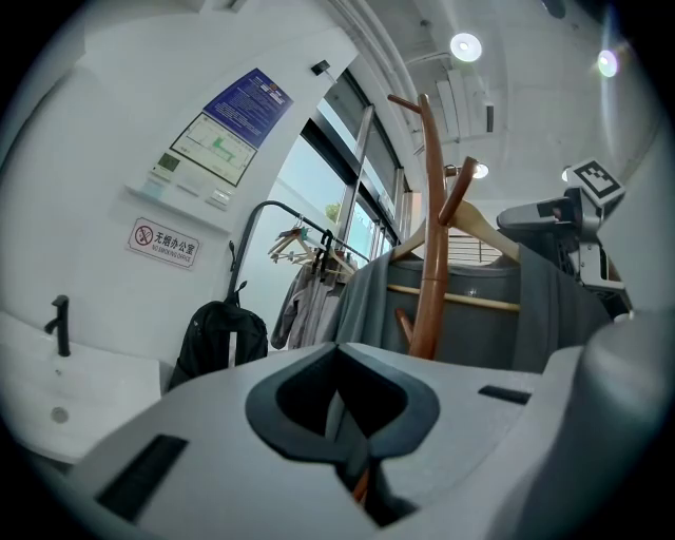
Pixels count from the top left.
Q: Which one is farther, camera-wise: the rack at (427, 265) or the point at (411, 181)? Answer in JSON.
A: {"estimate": "point at (411, 181)"}
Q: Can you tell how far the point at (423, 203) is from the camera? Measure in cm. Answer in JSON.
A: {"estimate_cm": 384.9}
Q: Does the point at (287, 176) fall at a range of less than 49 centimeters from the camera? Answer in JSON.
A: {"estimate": false}
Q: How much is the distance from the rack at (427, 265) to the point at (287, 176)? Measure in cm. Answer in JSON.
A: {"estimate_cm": 122.9}
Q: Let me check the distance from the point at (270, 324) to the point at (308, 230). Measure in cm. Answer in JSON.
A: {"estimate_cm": 72.1}
